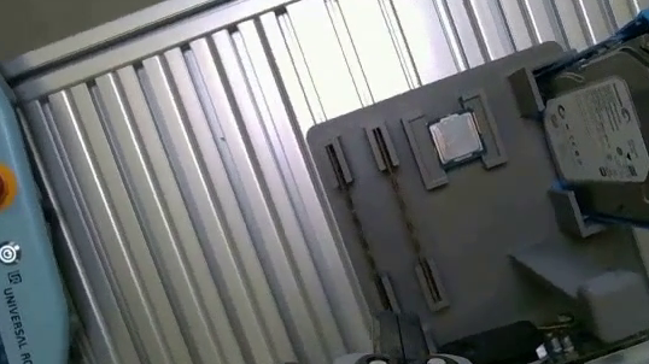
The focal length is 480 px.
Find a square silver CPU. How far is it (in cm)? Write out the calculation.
Position in the image: (457, 138)
Endpoints: (449, 116), (462, 160)
Apparent size = √((462 − 449)² + (160 − 116)²) = 46 px
Physical size ≈ 3.4 cm
Distance = focal length × physical size ÷ apparent size = 480 × 3.4 ÷ 46 = 35.5 cm
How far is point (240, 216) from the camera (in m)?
0.372
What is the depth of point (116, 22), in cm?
36.7
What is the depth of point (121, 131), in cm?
37.1
